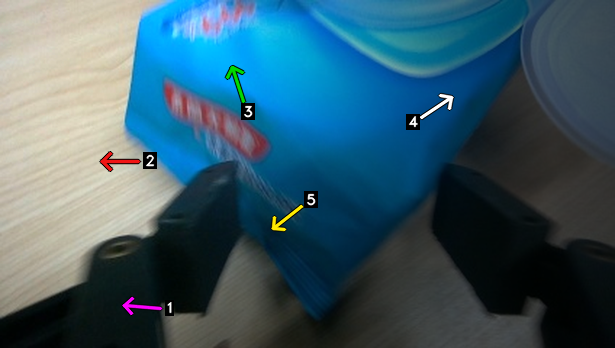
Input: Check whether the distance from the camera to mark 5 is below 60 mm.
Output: no
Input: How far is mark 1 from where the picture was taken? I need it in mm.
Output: 51 mm
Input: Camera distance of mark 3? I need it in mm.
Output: 100 mm
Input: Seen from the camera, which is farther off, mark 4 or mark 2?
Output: mark 2
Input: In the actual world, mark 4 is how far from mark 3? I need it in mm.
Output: 69 mm
